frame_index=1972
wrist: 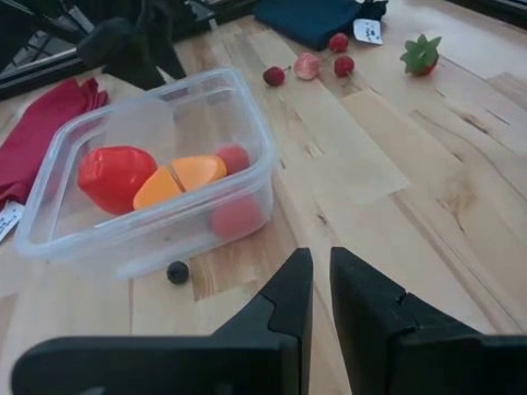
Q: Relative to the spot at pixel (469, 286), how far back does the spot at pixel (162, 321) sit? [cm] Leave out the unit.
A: 4.1
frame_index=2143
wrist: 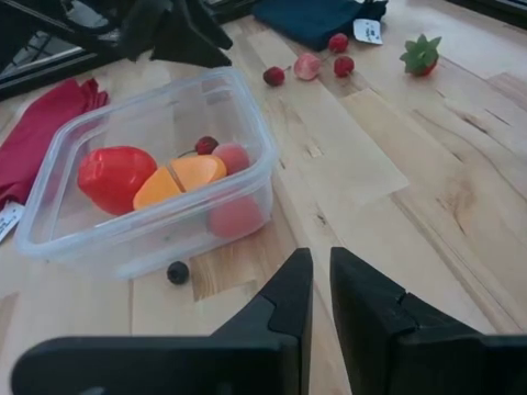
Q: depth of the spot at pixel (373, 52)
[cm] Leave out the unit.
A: 42.8
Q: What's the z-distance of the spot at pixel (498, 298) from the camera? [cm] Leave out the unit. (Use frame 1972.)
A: 18.6
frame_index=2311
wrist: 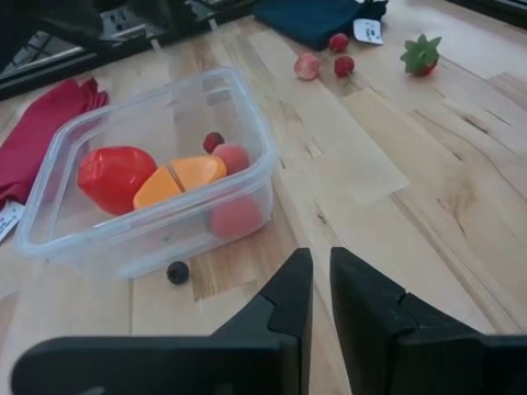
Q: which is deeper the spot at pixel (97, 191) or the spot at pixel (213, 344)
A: spot at pixel (97, 191)
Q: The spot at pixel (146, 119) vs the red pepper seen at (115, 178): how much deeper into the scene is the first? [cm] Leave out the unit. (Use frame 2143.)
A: 5.2
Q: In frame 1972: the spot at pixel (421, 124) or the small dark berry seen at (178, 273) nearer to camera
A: small dark berry seen at (178, 273)
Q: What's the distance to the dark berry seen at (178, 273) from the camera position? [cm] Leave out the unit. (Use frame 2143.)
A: 25.1
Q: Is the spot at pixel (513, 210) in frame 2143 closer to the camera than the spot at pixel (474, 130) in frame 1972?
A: yes
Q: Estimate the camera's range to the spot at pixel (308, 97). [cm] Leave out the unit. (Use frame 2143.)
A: 39.2
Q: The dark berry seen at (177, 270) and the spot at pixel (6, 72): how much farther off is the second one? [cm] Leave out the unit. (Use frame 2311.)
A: 40.5
